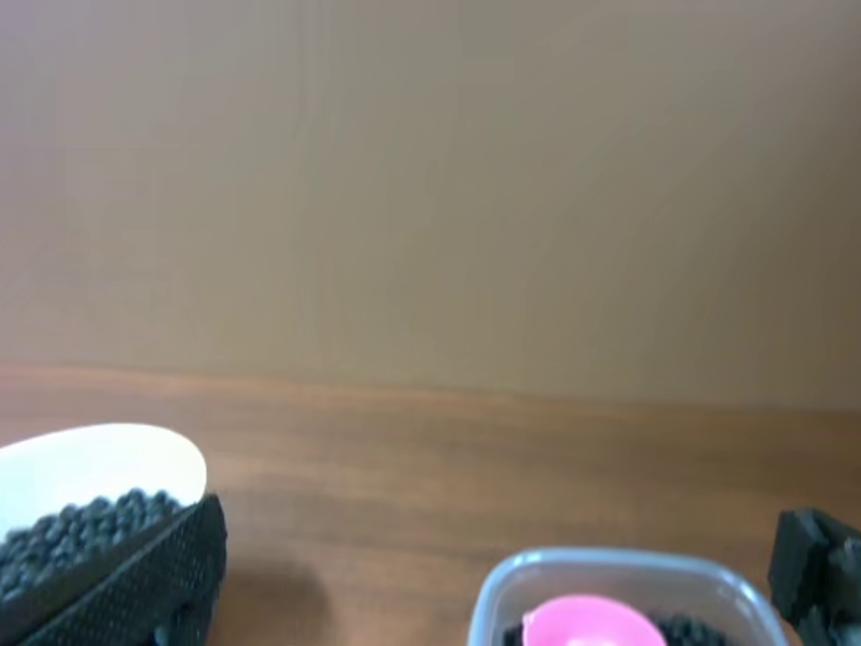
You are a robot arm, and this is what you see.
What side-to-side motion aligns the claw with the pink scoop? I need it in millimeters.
39 right

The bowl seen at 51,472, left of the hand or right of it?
left

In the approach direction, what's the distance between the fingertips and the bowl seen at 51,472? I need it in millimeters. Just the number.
232

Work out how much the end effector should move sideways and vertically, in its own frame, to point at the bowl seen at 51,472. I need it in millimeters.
306 left / 179 down

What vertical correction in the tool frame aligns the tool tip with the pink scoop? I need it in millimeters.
216 down

